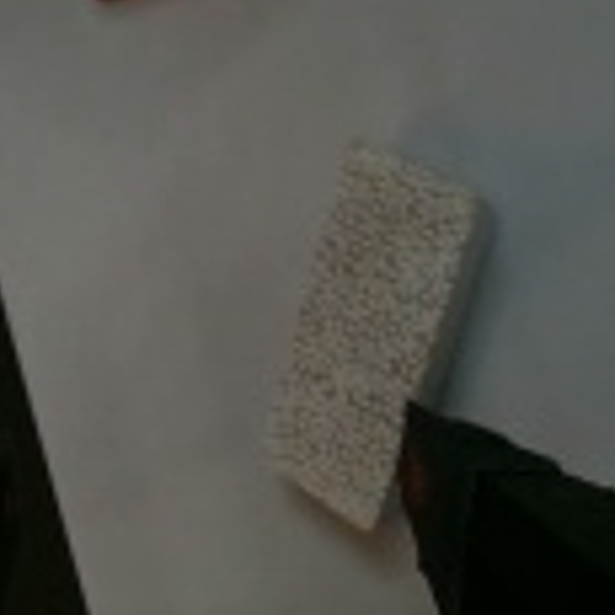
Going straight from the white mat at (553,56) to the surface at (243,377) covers 0.110 m.
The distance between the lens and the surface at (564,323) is 0.231 m.
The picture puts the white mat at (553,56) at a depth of 0.234 m.
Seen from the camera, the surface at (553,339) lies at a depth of 0.232 m.
